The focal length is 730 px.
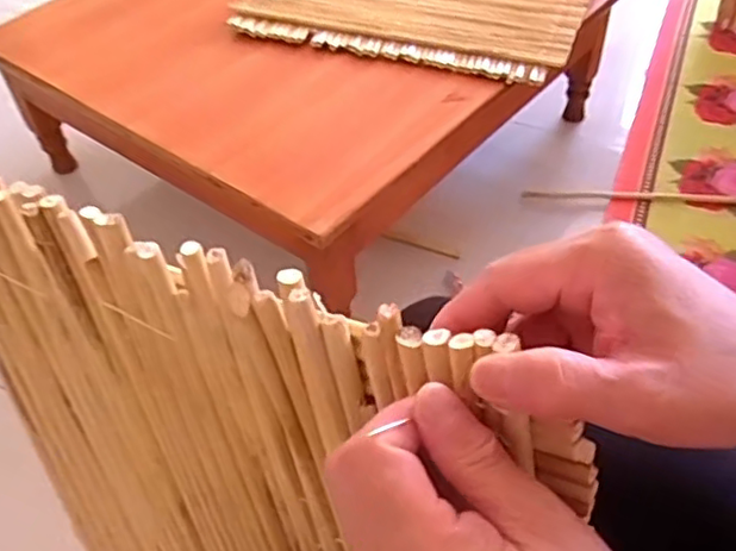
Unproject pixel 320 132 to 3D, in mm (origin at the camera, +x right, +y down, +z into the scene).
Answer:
(-58, -178, 958)

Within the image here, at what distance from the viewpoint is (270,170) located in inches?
35.57

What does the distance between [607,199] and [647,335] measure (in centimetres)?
99.9

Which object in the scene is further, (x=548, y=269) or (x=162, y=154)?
(x=162, y=154)

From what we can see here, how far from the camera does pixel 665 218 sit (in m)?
1.126

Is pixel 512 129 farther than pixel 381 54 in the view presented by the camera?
Yes

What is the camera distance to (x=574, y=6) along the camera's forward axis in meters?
1.088

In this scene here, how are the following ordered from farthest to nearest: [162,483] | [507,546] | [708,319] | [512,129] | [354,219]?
[512,129]
[354,219]
[162,483]
[708,319]
[507,546]

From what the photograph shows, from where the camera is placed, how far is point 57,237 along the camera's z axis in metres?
0.380

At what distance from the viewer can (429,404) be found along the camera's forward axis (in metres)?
0.234

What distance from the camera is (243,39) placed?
42.98 inches

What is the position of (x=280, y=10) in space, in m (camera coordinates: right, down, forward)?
(-0.123, -0.374, 1.096)

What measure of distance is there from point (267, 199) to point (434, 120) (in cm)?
24.6

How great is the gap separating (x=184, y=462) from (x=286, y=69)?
729 mm

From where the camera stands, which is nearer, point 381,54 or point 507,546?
point 507,546

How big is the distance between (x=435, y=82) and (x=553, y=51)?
0.547ft

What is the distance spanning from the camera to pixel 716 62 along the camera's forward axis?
4.692 feet

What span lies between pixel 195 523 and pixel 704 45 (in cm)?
140.8

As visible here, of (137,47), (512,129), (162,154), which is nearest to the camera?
(162,154)

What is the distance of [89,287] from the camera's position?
0.386 m

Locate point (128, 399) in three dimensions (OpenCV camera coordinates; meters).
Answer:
(-0.141, 0.074, 0.434)

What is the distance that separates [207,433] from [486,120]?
661mm

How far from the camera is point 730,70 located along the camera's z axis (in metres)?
1.416
